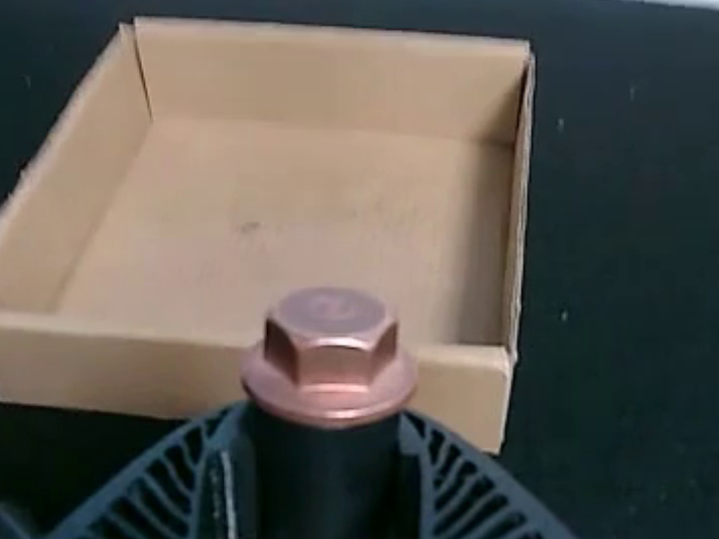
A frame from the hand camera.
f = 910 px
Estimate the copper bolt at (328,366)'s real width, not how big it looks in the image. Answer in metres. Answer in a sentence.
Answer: A grasp on the copper bolt at (328,366) requires a jaw opening of about 0.021 meters.
